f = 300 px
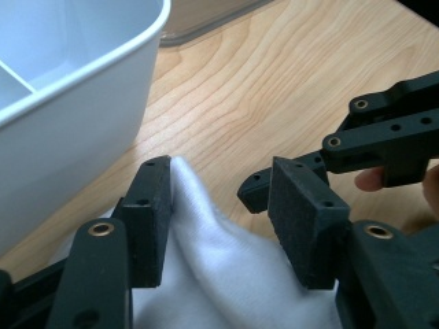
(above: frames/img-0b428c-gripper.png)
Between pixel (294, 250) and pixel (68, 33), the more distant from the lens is pixel (68, 33).
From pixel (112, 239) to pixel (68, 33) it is 0.26m.
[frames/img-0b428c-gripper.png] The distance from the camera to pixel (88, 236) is 0.07m.
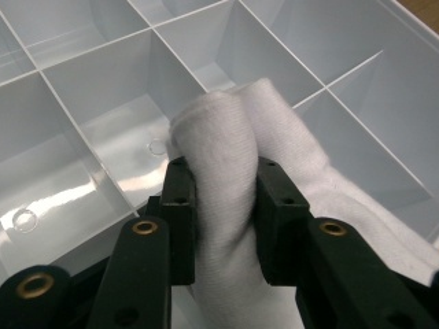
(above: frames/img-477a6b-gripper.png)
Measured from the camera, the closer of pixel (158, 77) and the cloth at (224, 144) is the cloth at (224, 144).
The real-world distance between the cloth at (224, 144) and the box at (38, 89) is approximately 0.14m.
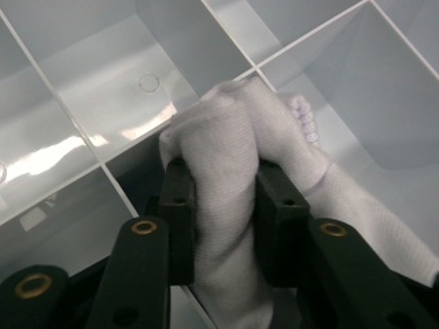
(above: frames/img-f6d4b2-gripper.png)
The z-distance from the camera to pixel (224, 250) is 0.09m.
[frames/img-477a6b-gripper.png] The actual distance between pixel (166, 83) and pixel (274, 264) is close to 0.19m.
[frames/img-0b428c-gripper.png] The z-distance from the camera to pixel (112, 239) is 0.07m.
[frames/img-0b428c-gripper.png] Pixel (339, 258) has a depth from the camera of 0.08m.
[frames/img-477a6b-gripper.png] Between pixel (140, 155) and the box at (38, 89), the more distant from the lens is pixel (140, 155).
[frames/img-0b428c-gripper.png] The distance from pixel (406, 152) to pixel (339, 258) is 0.11m.
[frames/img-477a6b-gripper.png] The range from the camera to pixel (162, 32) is 0.22m.
